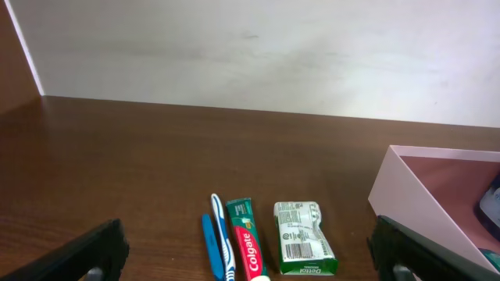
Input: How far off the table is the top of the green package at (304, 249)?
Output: It reaches 1.3 in.
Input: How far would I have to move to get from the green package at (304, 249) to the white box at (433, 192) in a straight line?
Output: About 9.0 in, straight-line.
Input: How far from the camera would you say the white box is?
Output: Roughly 13.8 in.
